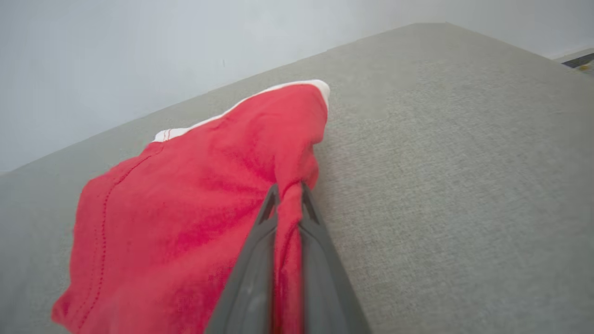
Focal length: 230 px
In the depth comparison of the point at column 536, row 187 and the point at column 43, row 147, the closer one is the point at column 536, row 187.
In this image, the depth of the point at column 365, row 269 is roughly 13 cm.
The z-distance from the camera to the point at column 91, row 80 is 46 cm.
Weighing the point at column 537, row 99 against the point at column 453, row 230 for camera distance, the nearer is the point at column 453, row 230.
